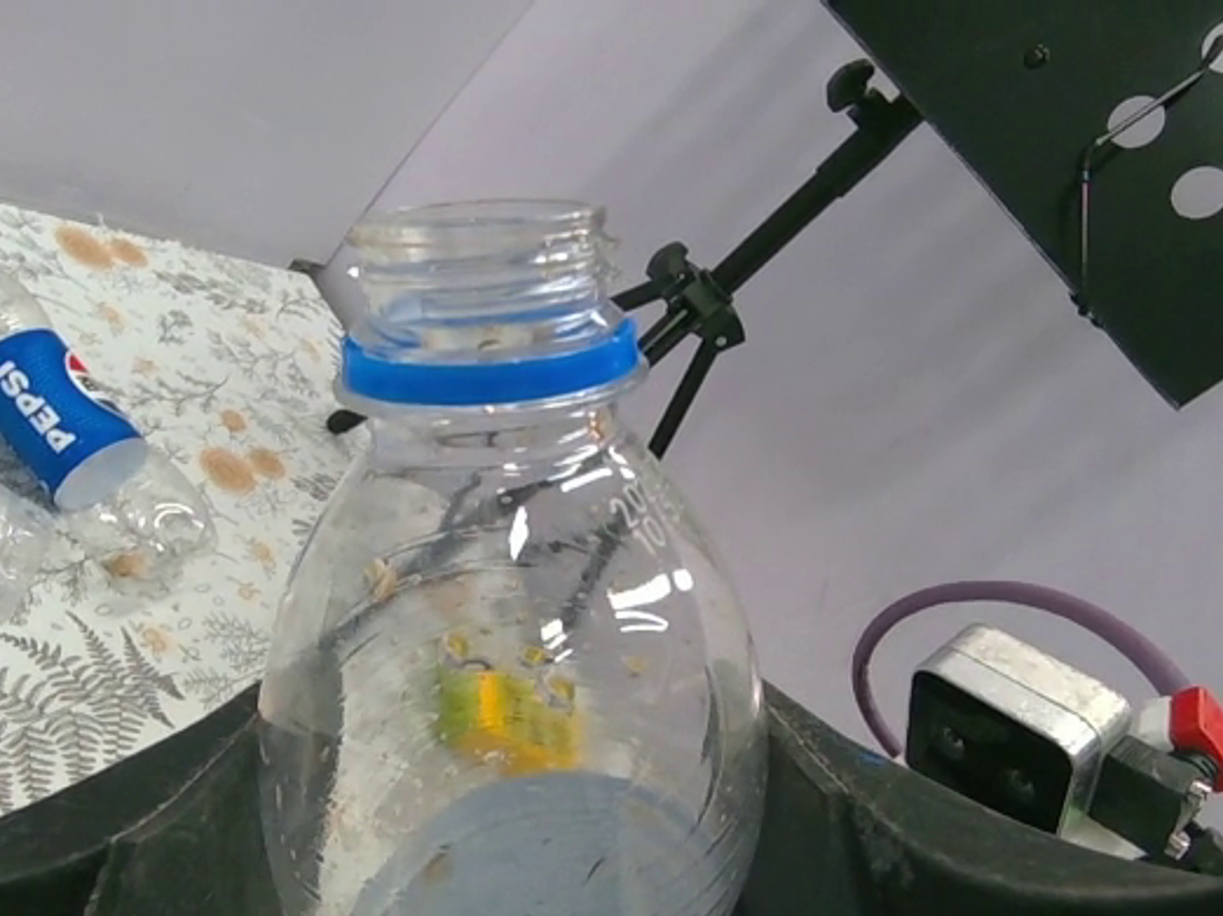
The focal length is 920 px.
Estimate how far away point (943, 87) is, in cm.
41.6
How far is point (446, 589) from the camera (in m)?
0.085
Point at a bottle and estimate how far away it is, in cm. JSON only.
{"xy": [144, 516], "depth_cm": 46.8}
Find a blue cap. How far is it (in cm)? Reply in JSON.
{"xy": [373, 376], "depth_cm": 8.1}
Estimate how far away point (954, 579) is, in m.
0.682
